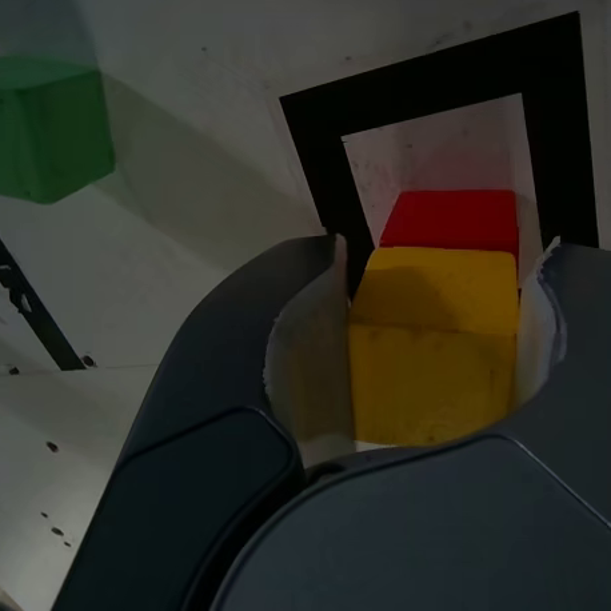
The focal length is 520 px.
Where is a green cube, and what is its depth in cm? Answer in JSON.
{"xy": [20, 120], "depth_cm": 17.0}
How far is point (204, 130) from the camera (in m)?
0.20
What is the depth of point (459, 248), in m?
0.14
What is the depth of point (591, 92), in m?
0.16
